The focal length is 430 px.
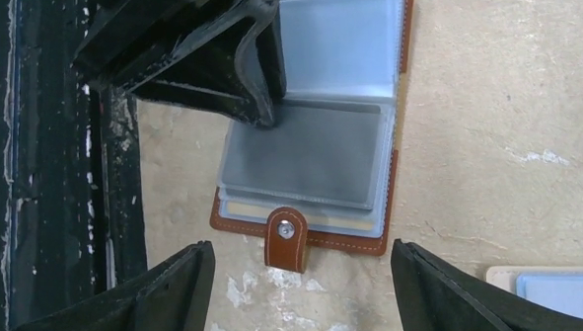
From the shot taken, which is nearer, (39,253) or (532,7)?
(532,7)

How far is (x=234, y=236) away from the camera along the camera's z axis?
25.4 centimetres

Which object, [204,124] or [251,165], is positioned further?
[204,124]

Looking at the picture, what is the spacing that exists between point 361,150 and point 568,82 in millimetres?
113

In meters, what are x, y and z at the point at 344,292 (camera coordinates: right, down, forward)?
(0.029, 0.068, 0.229)

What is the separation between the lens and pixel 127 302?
0.285 feet

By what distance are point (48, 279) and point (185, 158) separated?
118 mm

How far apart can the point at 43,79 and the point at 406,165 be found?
0.263m

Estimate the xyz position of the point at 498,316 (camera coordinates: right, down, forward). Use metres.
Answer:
(0.037, 0.027, 0.074)

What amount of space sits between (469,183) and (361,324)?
9.3 centimetres

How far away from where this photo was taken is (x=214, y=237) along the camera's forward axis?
258 mm

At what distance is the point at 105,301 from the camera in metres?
0.088

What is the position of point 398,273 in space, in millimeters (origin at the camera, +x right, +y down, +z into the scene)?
(34, 34, 136)

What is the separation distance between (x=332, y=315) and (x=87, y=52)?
0.171 m

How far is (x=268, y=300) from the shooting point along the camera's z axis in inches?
9.47

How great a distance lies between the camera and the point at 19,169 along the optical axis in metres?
0.303

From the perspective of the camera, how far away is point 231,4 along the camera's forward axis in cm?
13.5

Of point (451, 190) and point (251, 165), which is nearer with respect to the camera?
point (451, 190)

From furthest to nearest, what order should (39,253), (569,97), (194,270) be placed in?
(39,253), (569,97), (194,270)

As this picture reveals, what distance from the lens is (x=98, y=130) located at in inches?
11.70

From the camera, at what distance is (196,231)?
262mm

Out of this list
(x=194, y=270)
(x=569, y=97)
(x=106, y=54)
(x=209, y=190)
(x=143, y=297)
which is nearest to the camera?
(x=143, y=297)

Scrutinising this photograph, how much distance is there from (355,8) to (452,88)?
0.229ft
